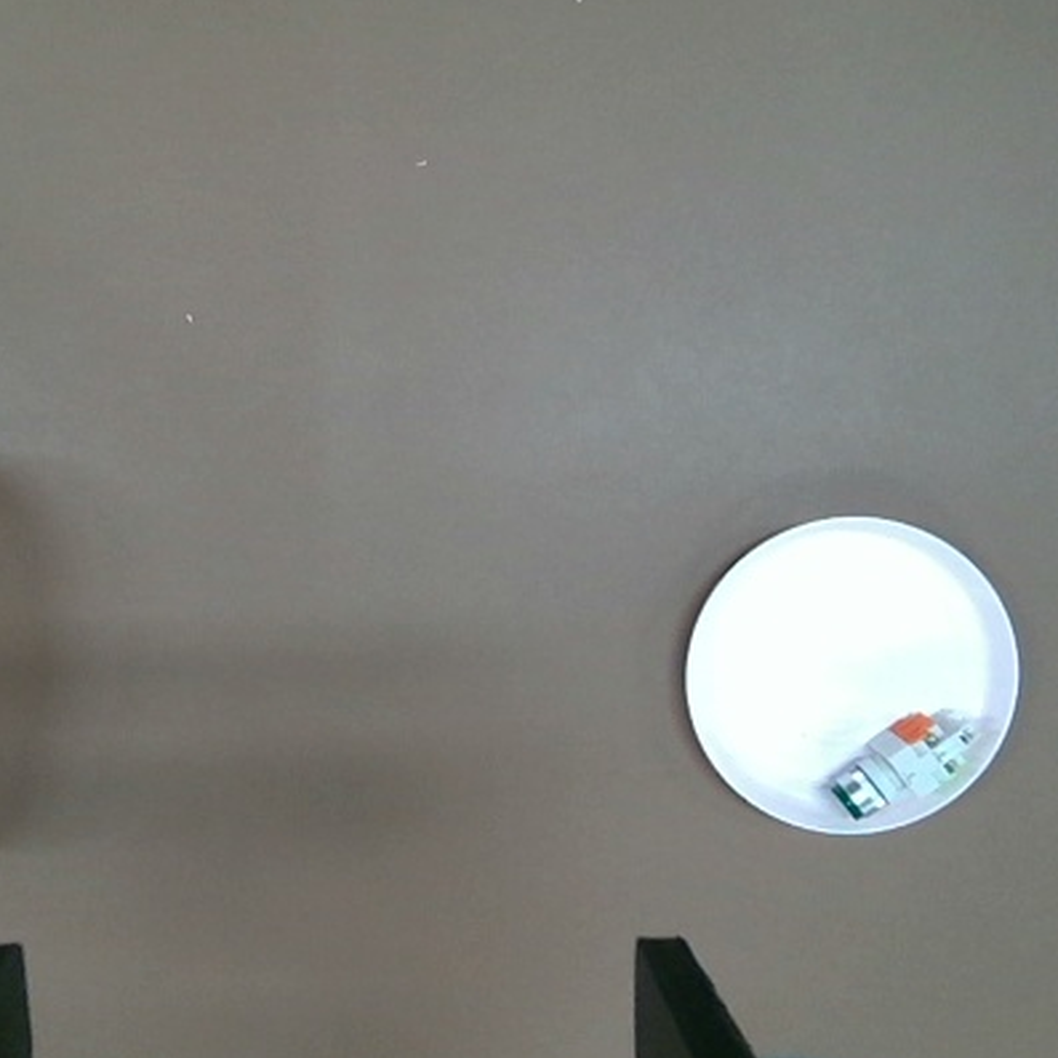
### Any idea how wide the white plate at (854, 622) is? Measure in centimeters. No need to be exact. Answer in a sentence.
Side to side, the width of the white plate at (854, 622) is about 19cm.

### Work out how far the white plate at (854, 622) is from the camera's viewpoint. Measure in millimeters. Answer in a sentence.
Measured from the camera, the white plate at (854, 622) is 598mm away.

